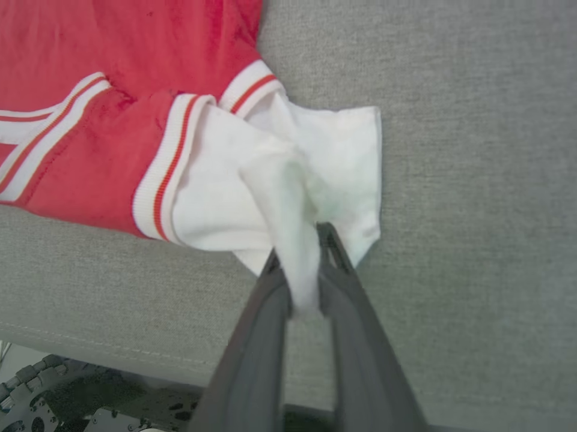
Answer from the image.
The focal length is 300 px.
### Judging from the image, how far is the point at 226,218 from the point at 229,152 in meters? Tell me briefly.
About 0.029 m, straight-line.

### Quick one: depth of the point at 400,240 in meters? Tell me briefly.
Roughly 0.118 m.

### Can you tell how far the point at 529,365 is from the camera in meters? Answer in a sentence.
That's 0.103 m.

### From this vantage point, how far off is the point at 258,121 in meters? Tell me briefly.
Around 0.134 m.

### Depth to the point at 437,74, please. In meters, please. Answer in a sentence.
The point at 437,74 sits about 0.113 m away.

